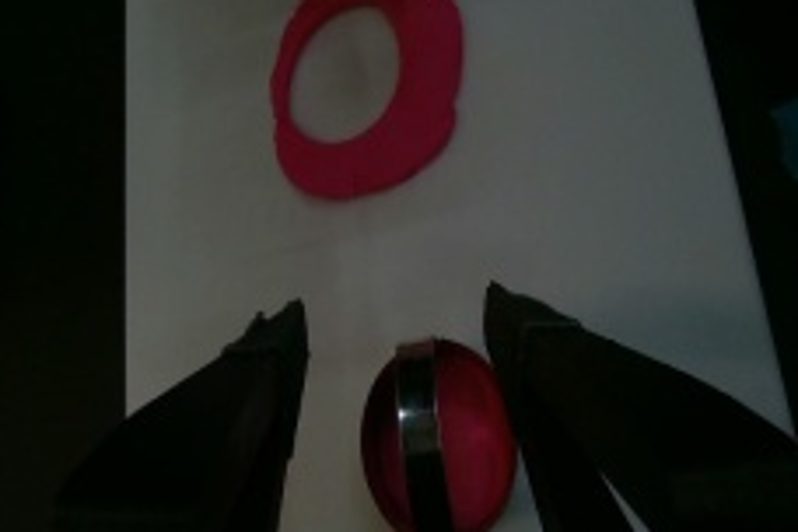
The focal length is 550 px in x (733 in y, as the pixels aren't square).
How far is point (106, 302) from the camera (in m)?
0.266
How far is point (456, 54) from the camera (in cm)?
23.7
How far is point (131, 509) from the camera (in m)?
0.071
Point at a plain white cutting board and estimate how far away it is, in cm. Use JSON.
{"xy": [586, 169], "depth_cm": 21.4}
